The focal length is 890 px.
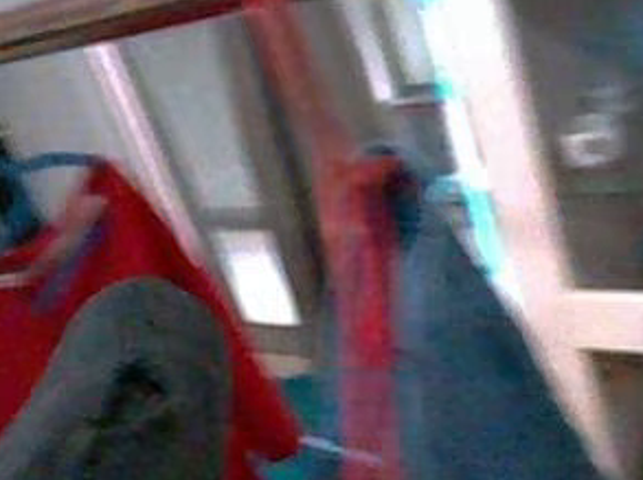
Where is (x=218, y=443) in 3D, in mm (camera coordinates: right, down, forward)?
(-10, 21, 90)

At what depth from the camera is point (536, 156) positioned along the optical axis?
2.451ft

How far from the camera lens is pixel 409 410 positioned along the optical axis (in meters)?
0.255

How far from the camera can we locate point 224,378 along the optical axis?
0.093m

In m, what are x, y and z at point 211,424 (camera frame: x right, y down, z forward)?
(-0.010, 0.018, 0.087)

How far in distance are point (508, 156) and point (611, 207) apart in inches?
4.41

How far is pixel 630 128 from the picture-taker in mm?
760

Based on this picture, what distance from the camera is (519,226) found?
789 mm

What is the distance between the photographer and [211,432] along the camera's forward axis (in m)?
0.087

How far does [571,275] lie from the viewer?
0.792 m

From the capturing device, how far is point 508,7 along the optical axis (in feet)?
2.276

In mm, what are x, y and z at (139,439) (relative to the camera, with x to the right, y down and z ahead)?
(-15, 16, 74)

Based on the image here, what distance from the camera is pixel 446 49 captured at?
73.5 centimetres
